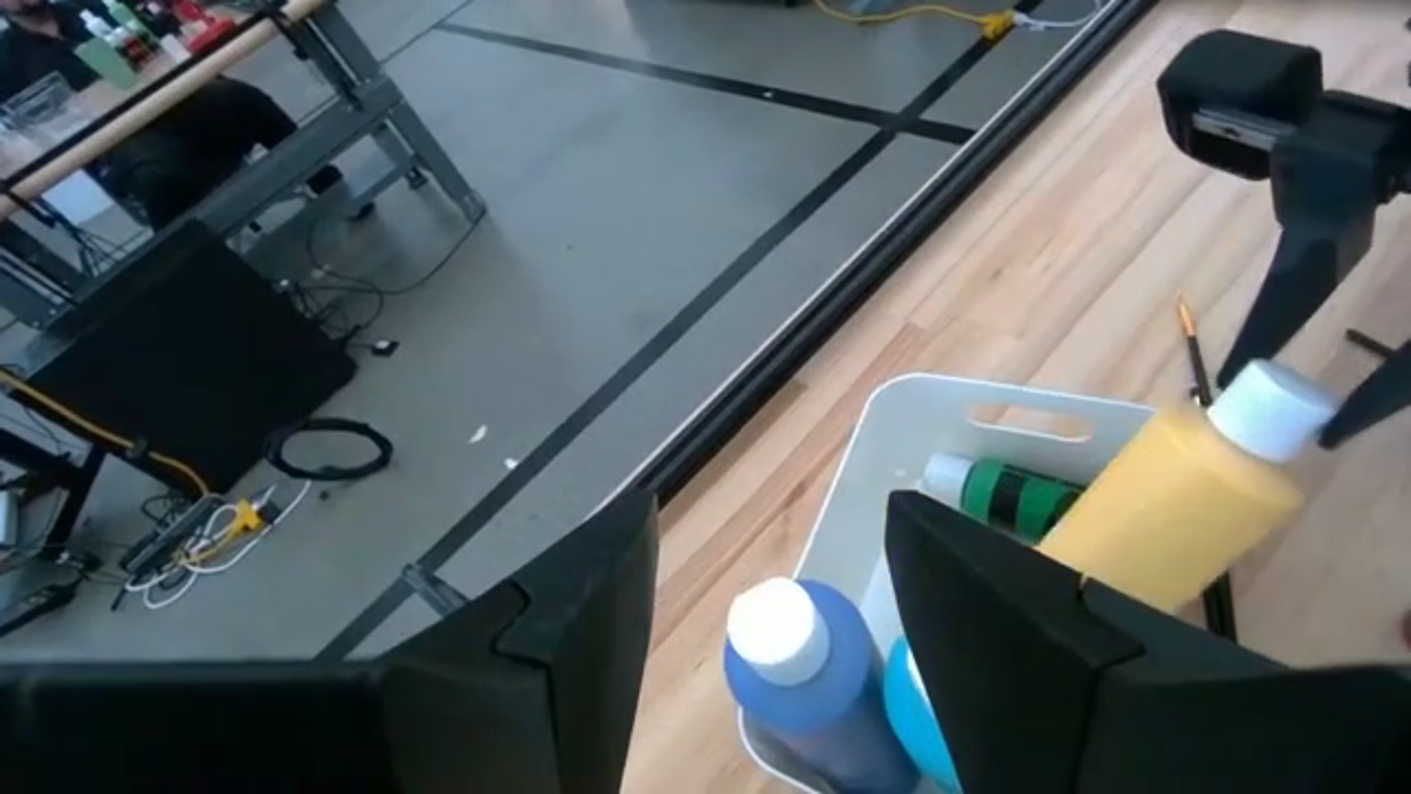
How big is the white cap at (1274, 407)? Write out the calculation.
Real size ≈ 2.8 cm
Opposite edges: (1239, 447), (1302, 376)
Apparent size = √((1302 - 1239)² + (447 - 376)²) = 95 px
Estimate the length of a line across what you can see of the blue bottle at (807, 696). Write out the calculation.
Real size ≈ 4.2 cm
Opposite edges: (752, 716), (877, 673)
Apparent size = √((877 - 752)² + (716 - 673)²) = 132 px
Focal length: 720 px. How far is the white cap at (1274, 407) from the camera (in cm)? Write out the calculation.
Distance = focal length × real size / apparent size = 720 × 2.8 / 95 = 21.2 cm
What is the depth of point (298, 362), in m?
2.151
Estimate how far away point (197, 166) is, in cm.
214.3
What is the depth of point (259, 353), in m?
2.061
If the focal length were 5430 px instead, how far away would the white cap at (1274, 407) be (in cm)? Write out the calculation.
Distance = focal length × real size / apparent size = 5430 × 2.8 / 95 = 160.0 cm
